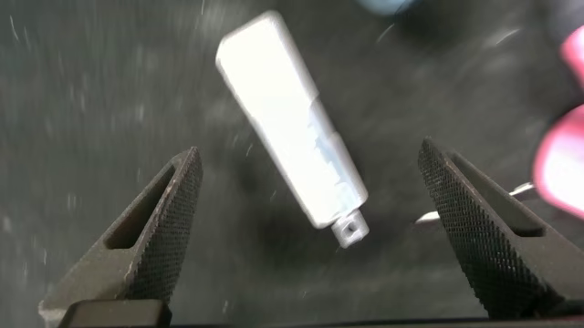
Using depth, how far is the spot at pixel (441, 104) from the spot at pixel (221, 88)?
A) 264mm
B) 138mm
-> B) 138mm
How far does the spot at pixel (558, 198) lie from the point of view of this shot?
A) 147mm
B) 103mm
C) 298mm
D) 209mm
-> D) 209mm
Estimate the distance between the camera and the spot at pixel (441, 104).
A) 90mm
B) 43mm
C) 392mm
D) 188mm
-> D) 188mm
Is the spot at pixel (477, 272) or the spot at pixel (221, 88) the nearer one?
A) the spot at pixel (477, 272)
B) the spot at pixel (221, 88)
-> A) the spot at pixel (477, 272)
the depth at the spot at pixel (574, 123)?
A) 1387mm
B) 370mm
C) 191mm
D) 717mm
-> C) 191mm
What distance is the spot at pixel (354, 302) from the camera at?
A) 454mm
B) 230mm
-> B) 230mm
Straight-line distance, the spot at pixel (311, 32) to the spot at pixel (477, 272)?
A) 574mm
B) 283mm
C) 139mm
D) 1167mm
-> C) 139mm
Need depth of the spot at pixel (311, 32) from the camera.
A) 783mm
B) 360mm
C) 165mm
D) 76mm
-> C) 165mm
